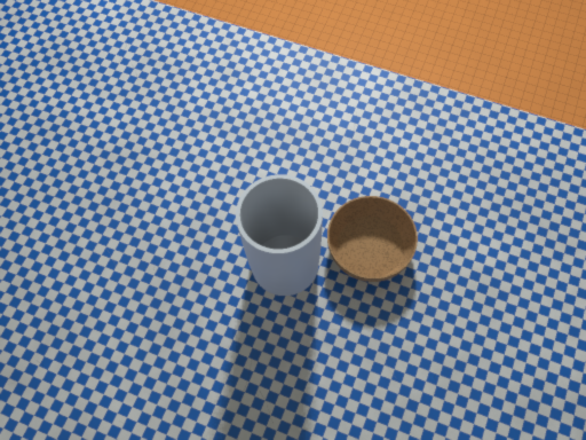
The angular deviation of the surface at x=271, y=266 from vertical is 1°.
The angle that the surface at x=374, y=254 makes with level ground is 0°.
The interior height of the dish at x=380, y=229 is 1 inch.
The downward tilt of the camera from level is 65°.
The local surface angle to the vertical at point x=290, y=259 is 0°.
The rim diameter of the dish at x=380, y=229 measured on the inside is 3 inches.
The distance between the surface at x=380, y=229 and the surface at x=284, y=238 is 4 inches.
